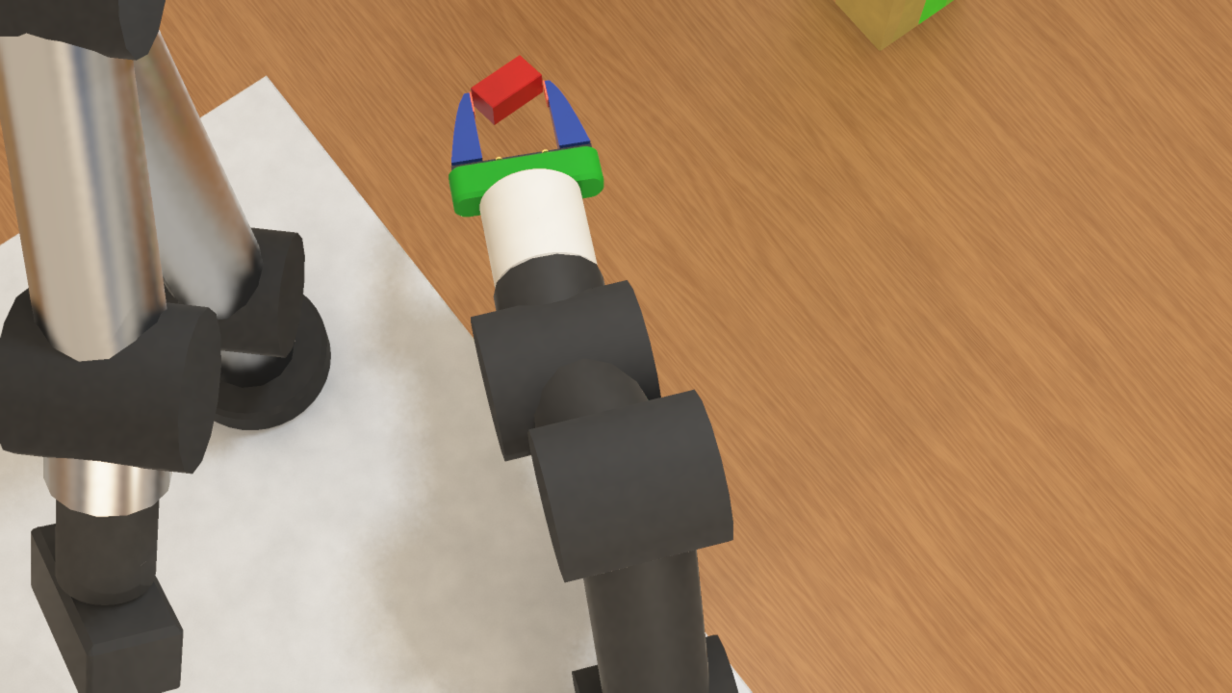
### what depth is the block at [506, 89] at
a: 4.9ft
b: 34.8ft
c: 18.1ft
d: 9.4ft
a

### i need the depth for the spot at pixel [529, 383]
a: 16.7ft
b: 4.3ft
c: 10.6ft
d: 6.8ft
b

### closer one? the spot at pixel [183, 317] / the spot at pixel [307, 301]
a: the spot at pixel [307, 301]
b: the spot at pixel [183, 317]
b

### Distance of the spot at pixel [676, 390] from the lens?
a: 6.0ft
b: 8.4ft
b

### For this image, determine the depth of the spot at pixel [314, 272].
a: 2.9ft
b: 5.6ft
b

